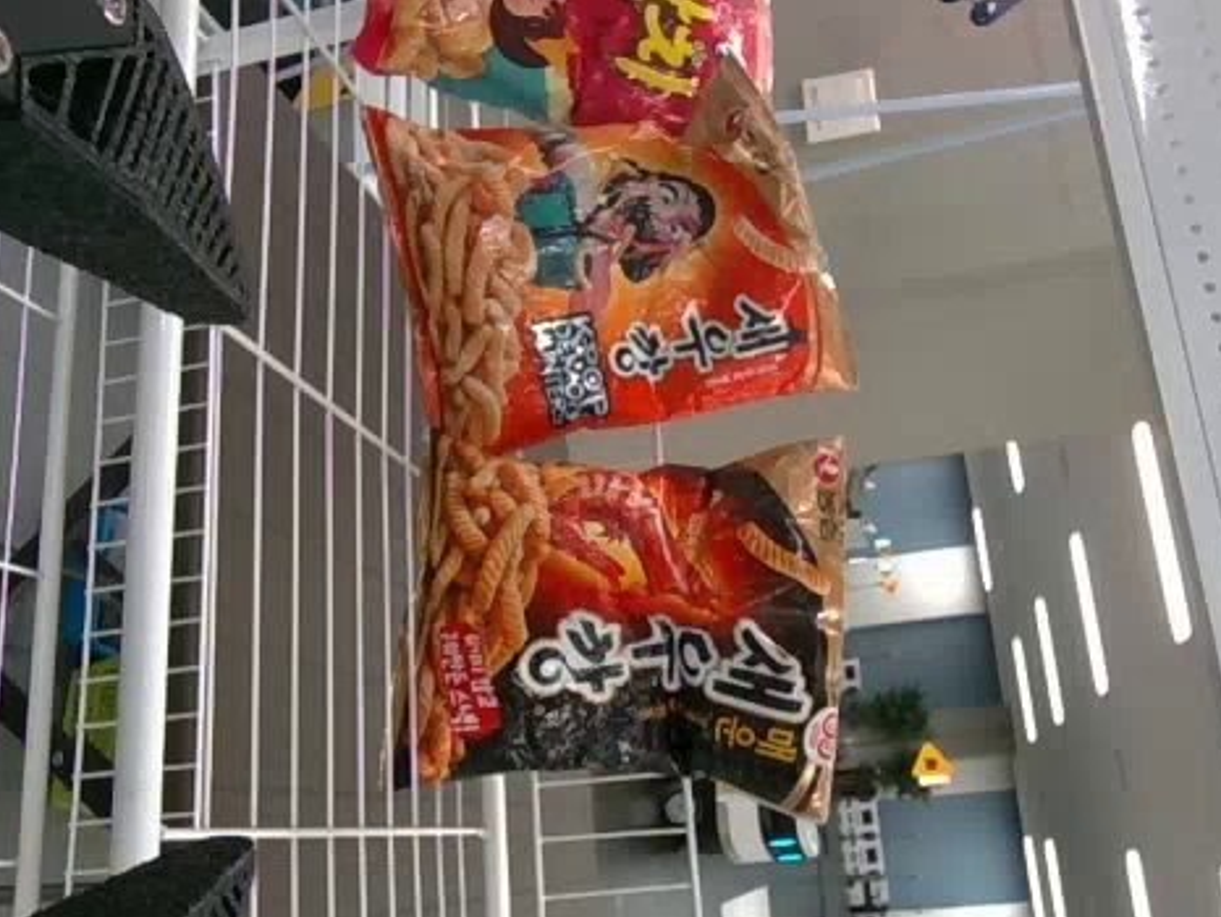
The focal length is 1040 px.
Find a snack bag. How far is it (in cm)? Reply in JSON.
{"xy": [606, 279], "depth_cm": 49.6}
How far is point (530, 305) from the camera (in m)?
0.48
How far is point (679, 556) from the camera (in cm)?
45.6
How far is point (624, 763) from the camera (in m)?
0.46
